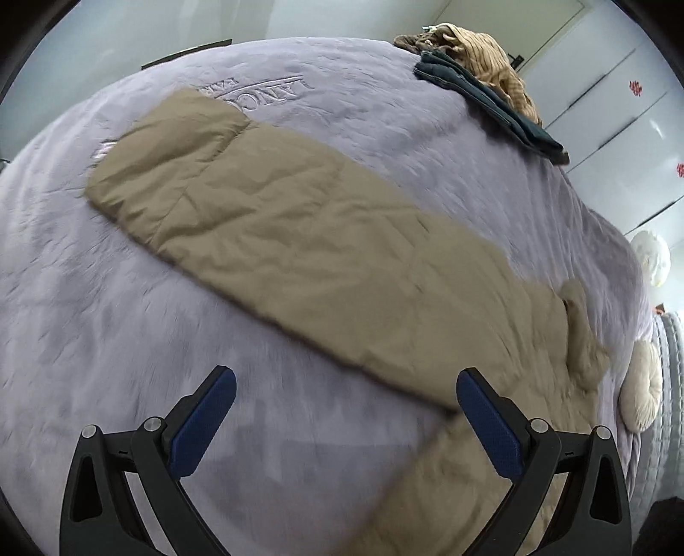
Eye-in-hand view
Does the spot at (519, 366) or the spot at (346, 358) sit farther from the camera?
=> The spot at (519, 366) lies farther out.
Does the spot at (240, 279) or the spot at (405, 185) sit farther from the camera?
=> The spot at (405, 185) lies farther out.
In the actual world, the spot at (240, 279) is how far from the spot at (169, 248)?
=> Looks like 0.055 metres.
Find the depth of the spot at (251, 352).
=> Its depth is about 0.150 metres.
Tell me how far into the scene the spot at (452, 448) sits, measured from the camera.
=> 0.152 metres from the camera.
